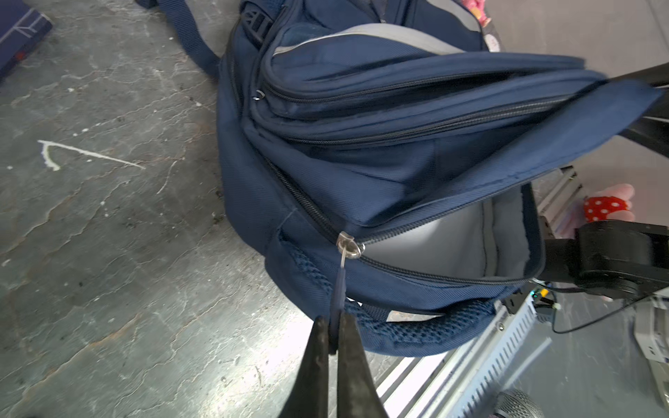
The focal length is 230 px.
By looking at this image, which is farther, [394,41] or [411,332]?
[394,41]

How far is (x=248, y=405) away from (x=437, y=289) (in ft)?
0.653

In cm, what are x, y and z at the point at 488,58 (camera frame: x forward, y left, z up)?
(14.1, -9.4, 7.9)

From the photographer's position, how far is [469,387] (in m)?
0.312

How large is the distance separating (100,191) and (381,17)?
349mm

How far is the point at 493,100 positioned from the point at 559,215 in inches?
21.06

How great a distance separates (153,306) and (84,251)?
0.065m

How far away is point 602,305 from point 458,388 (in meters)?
0.443

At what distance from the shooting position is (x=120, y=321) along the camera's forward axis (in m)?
0.183

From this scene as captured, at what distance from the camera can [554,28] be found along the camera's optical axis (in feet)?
1.615

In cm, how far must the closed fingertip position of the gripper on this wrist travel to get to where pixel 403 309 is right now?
5.8

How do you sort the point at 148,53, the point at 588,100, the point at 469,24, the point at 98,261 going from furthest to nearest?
the point at 469,24
the point at 148,53
the point at 98,261
the point at 588,100

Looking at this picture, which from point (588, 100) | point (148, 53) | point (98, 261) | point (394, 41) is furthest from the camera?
point (148, 53)

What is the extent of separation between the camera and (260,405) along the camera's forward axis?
8.34 inches

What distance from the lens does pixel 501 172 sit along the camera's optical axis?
0.371 feet

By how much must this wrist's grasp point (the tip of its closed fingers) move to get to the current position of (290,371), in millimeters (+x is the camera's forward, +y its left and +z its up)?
(133, 41, -106)

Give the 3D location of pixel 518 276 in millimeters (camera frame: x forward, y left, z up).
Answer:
(162, -128, -51)

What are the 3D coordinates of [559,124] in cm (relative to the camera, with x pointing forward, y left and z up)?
(11.5, -11.1, 3.4)

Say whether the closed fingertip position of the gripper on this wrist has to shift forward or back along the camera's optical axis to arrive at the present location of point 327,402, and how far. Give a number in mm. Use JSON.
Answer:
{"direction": "back", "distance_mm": 30}

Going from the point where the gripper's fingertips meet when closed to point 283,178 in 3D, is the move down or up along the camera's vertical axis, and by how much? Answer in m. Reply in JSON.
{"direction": "up", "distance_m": 0.063}

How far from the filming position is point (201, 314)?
20.6cm

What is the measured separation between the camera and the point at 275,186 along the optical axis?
14.3 centimetres

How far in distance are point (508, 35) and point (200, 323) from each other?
0.791 metres

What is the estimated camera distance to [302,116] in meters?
0.155

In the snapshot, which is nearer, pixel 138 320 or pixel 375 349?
pixel 375 349

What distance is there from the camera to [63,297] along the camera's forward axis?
173 mm
